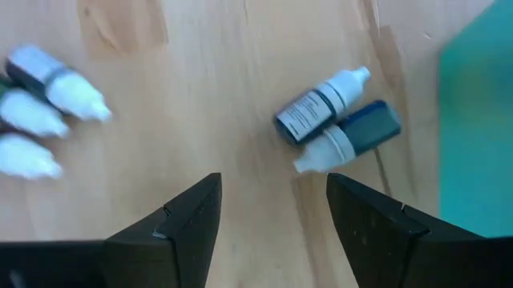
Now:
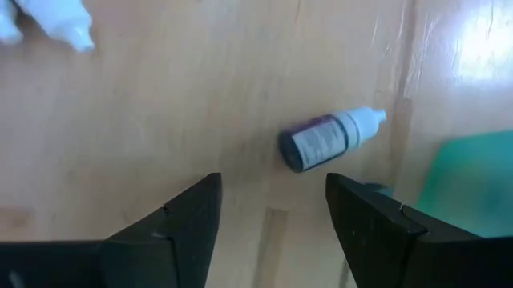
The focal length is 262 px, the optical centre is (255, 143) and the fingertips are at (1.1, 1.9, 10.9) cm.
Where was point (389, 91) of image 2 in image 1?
[361, 30]
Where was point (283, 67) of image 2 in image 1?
[253, 55]
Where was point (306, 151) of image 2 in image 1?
[294, 126]
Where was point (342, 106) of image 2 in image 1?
[322, 66]
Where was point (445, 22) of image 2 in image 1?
out of view
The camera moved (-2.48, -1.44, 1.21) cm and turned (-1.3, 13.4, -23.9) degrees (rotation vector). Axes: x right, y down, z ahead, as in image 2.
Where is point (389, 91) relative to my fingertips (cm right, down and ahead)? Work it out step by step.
Same point in image 1: (361, 30)
Lens distortion: small
Without the rotation = (361, 30) rotated by (1.3, -13.4, 23.9) degrees = (331, 69)
Disparity in x = 331 - 389 = -58 px
Pixels from centre = 331 - 255 = 76 px
Depth = (focal length × move right - pixels from centre × move ahead) / disparity = (262 × (-2.48) - 76 × 1.21) / (-58) = (-649.76 - 91.96) / (-58) = -741.72 / (-58) = 12.8 cm
Right of the camera = (x - centre x) × depth / focal length = (389 - 255) × 12.8 / 262 = 6.5 cm
Down from the camera = (y - centre y) × depth / focal length = (91 - 143) × 12.8 / 262 = -2.5 cm
Offset = (right, down, depth) - fingertips = (6.5, -2.5, 12.8) - (1.1, 1.9, 10.9) = (5.4, -4.4, 1.9) cm
If I closed now, would that point be between the fingertips? no
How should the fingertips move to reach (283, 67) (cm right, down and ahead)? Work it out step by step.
Same point in image 1: (253, 55)
Lens distortion: small
Without the rotation = (253, 55) rotated by (1.3, -13.4, 23.9) degrees = (231, 41)
Disparity in x = 231 - 283 = -52 px
Pixels from centre = 231 - 255 = -24 px
Depth = (focal length × move right - pixels from centre × move ahead) / disparity = (262 × (-2.48) - (-24) × 1.21) / (-52) = (-649.76 - (-29.04)) / (-52) = -620.72 / (-52) = 11.9 cm
Right of the camera = (x - centre x) × depth / focal length = (283 - 255) × 11.9 / 262 = 1.3 cm
Down from the camera = (y - centre y) × depth / focal length = (67 - 143) × 11.9 / 262 = -3.5 cm
Offset = (right, down, depth) - fingertips = (1.3, -3.5, 11.9) - (1.1, 1.9, 10.9) = (0.2, -5.4, 1.0) cm
If I closed now, would that point be between the fingertips? no
